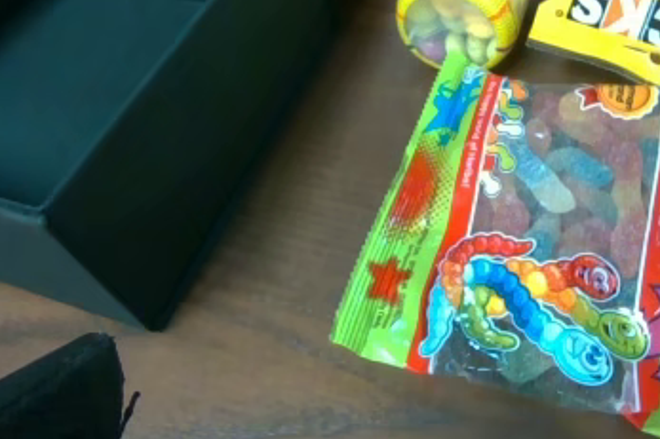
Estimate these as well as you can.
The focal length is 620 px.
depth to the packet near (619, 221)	8.3 inches
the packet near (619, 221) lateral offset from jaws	Right: 2.7 inches
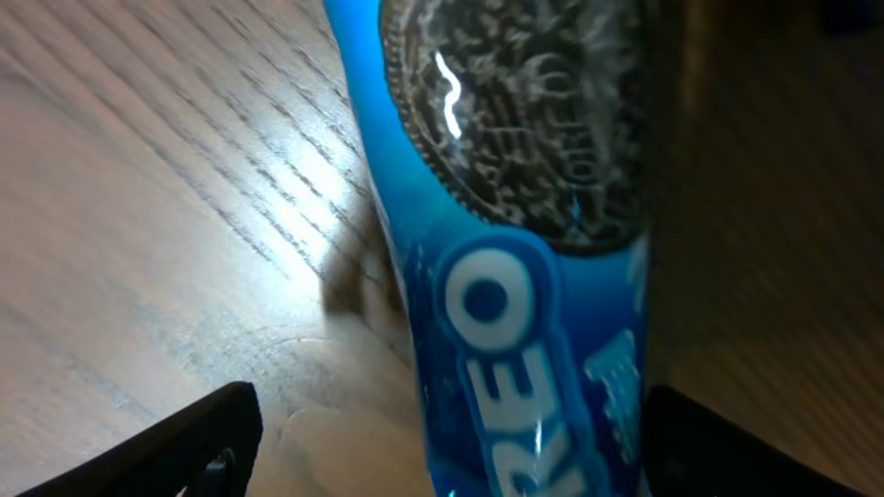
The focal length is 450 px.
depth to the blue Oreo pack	2.3 inches
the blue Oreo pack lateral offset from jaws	Right: 0.3 inches
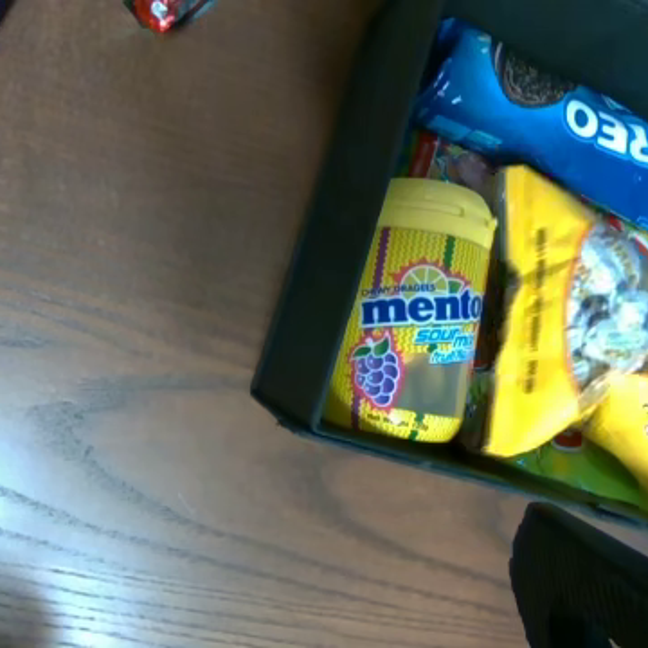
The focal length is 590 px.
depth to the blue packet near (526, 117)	9.3 inches
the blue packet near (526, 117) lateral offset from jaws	Right: 4.6 inches
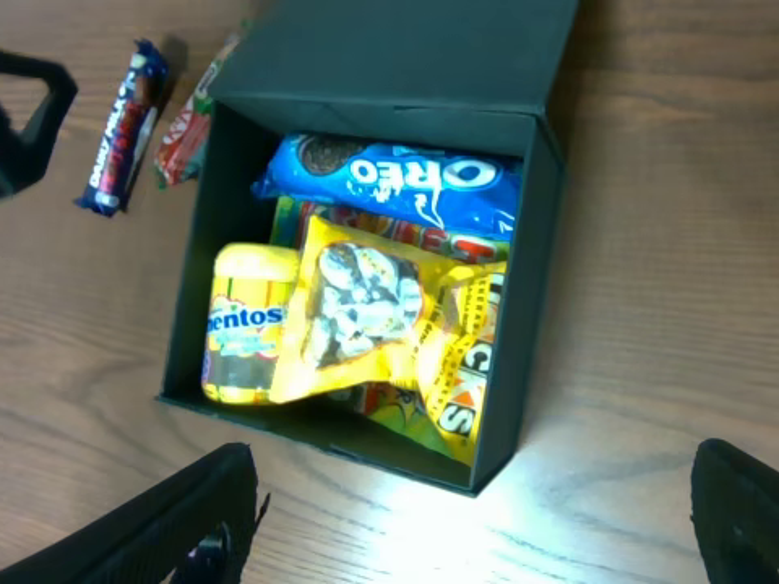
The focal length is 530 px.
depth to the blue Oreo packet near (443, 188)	11.6 inches
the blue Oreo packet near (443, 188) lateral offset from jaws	Left: 0.5 inches
